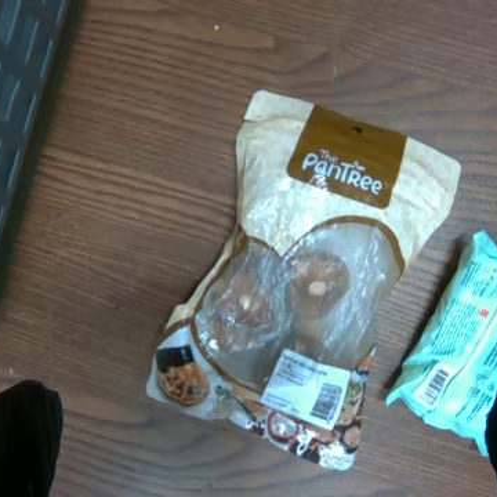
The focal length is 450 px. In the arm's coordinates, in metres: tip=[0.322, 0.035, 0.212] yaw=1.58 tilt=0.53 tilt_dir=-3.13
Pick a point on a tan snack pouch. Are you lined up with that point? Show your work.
Tan snack pouch: at (262, 361)
Going straight down, the gripper lands at: (268, 326)
Gap right in the image ≈ -0.003 m
Gap up in the image ≈ -0.022 m
Image right, in the arm's axes = (cos(yaw), sin(yaw)) = (cos(1.58), sin(1.58)) = (-0.009, 1.000)
Image up, in the arm's axes = (-sin(yaw), cos(yaw)) = (-1.000, -0.009)
Move = gap right · image right + gap up · image up = -0.003 · (-0.009, 1.000) + (-0.022) · (-1.000, -0.009) = (0.022, -0.003) m
Target = tip + move = (0.322, 0.035) + (0.022, -0.003) = (0.344, 0.032) m
Distance to move = √(0.022² + (-0.003)²) = 0.022 m
Lined up (within 0.02 m)? 0.022 ≥ 0.02, so no
